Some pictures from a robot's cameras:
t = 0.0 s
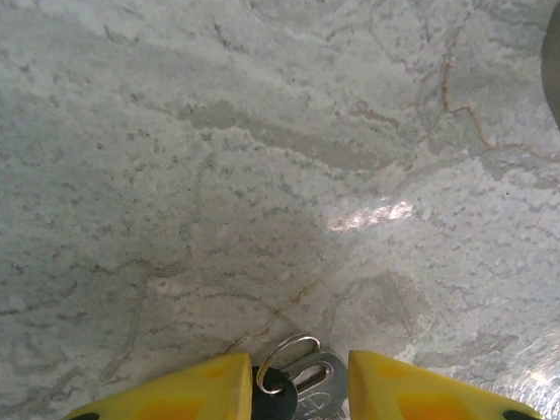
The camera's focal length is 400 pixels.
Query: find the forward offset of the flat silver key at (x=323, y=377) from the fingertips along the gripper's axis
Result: 0.9 cm.
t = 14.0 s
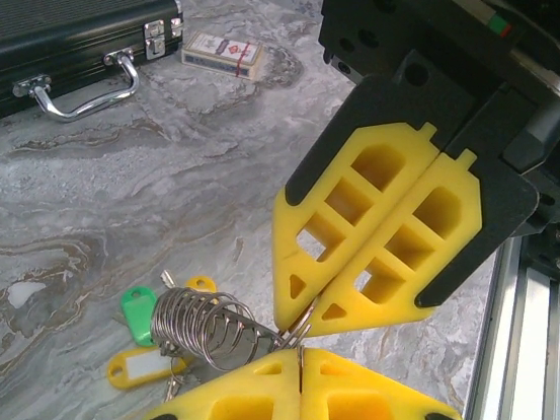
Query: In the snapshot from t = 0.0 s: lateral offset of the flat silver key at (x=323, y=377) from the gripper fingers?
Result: 0.7 cm right.
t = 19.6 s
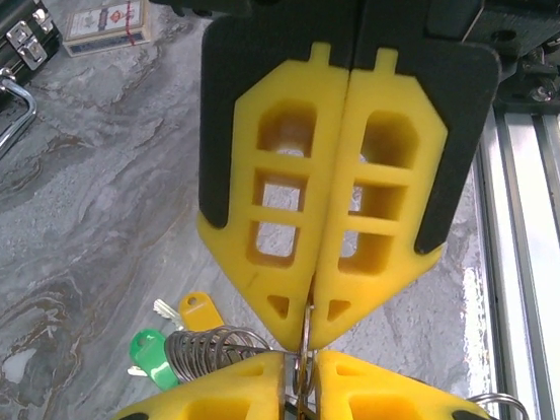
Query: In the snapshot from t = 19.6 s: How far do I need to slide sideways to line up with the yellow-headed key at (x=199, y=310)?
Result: 6.2 cm left.
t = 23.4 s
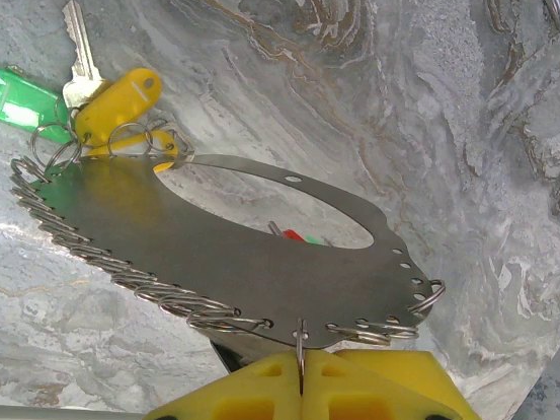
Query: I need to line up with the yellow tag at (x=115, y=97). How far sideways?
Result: 8.9 cm left.
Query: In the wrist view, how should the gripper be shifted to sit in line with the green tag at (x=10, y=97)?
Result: 12.9 cm left / 4.7 cm up.
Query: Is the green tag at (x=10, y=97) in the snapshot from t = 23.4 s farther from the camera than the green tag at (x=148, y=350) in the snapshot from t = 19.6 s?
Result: No.
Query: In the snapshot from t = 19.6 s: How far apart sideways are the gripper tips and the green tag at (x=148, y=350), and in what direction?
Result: 8.7 cm left.
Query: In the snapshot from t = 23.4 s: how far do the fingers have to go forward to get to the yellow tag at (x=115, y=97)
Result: 12.9 cm.
